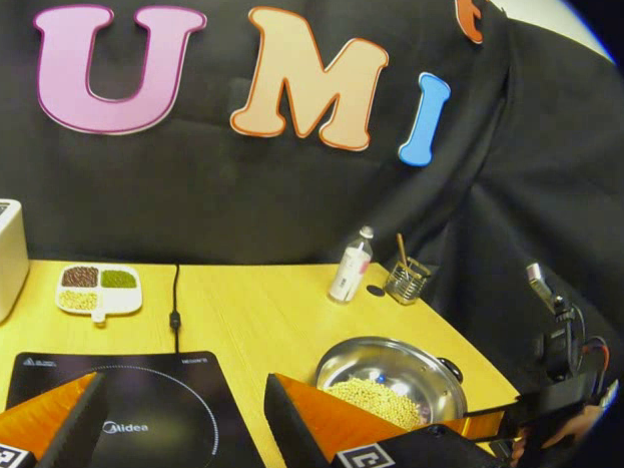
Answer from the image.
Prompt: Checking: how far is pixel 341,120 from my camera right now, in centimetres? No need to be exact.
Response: 68 centimetres or so.

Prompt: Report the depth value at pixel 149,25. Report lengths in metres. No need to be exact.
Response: Close to 0.41 metres.

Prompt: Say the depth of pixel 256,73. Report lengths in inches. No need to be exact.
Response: I'd estimate 22 inches.

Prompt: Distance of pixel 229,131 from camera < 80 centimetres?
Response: Yep.

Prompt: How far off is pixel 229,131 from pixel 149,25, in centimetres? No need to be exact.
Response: About 29 centimetres apart.

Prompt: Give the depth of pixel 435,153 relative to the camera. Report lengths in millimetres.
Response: 915 millimetres.

